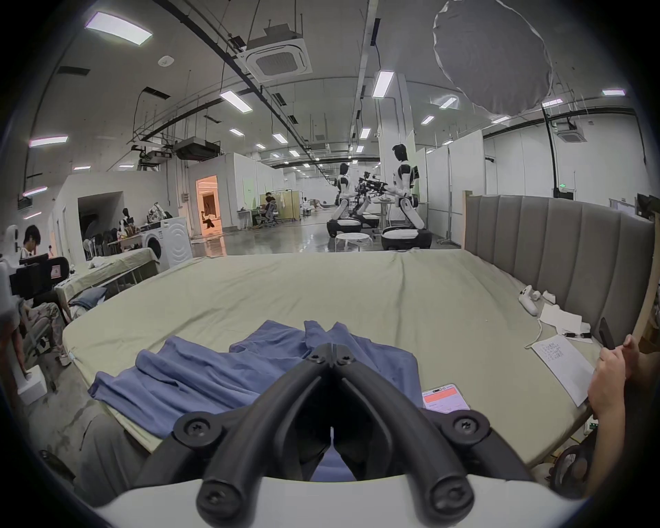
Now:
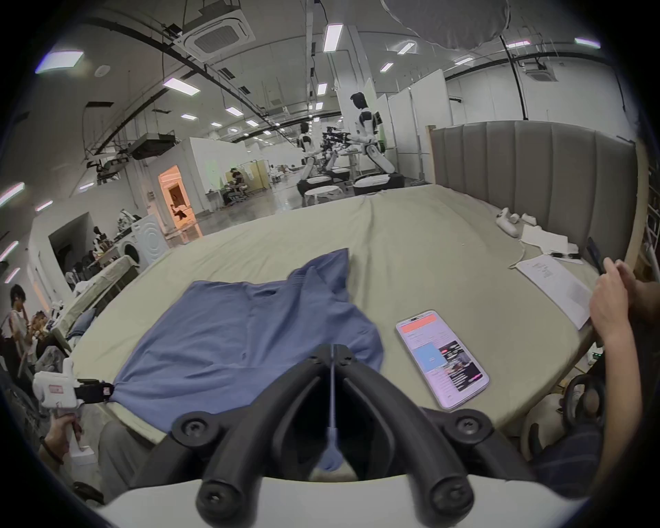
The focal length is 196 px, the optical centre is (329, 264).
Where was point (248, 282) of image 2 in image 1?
[276, 321]
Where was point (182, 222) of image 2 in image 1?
[209, 231]
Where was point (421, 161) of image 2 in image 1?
[450, 219]
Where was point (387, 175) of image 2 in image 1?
[416, 231]
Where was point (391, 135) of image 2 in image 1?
[425, 190]
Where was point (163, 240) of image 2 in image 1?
[188, 244]
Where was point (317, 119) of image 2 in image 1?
[355, 161]
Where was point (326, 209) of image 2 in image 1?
[358, 260]
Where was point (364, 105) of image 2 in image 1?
[404, 158]
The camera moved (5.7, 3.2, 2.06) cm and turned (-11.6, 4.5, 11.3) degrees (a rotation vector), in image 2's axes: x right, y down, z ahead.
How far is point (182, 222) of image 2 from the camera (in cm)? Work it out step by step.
Same point in image 1: (209, 231)
Lens distortion: too large to triangulate
Depth by eye ≈ 647.1 cm
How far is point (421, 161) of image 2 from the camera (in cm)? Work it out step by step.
Same point in image 1: (450, 219)
Lens distortion: too large to triangulate
Depth by eye ≈ 290.5 cm
